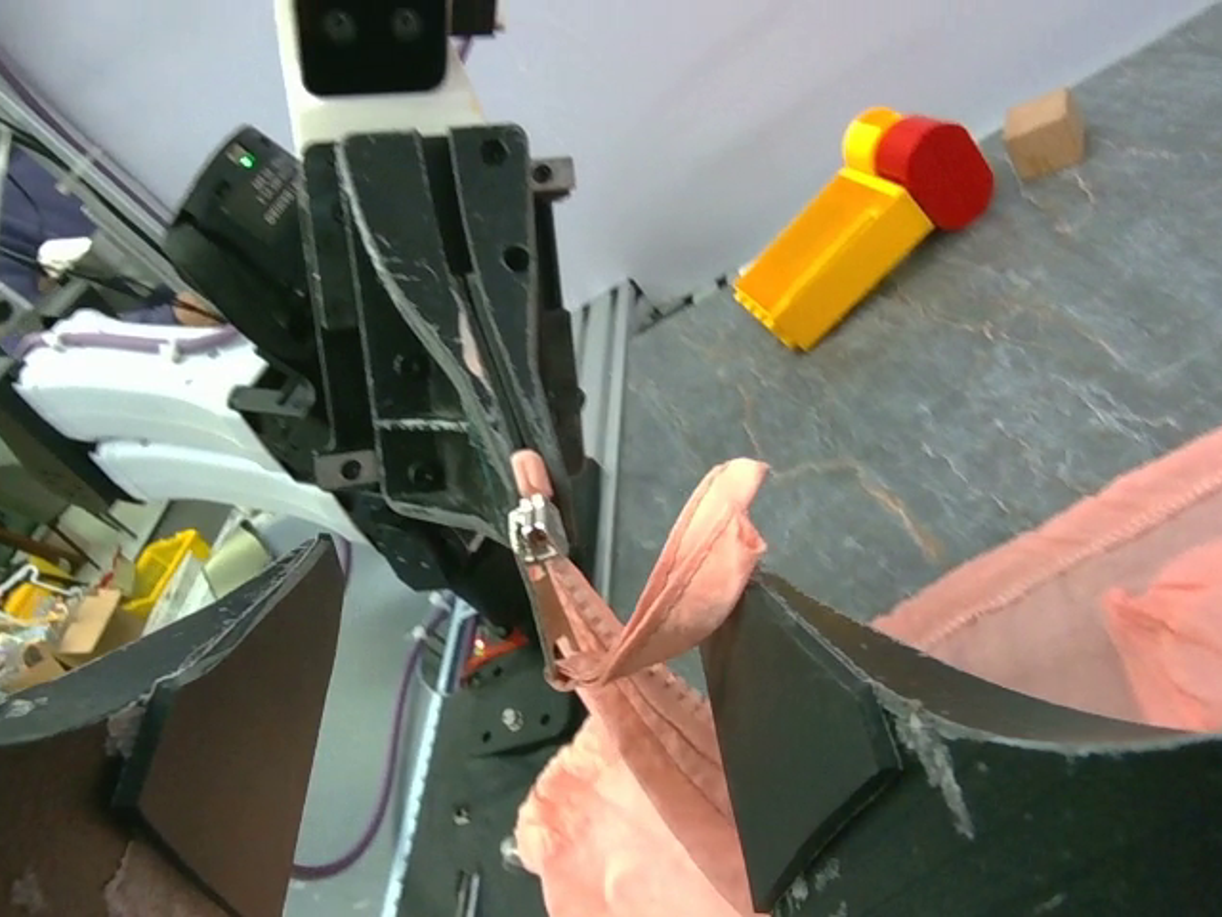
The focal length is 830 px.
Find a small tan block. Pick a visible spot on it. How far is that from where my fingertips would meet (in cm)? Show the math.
Where the fingertips would meet: at (515, 554), depth ≈ 15.0 cm
Small tan block: at (1043, 130), depth ≈ 42.4 cm
Forward = object depth − fingertip depth = 42.4 − 15.0 = 27.4 cm
Right of the fingertips ≈ 27.1 cm
Down from the fingertips ≈ -18.8 cm
Distance = √(forward² + right² + down²) = √(27.4² + 27.1² + (-18.8)²) = 42.9 cm
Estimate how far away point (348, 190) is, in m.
0.21
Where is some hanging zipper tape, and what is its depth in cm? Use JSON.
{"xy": [579, 619], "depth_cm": 15.1}
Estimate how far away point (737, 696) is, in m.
0.12
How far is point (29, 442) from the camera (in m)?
0.47
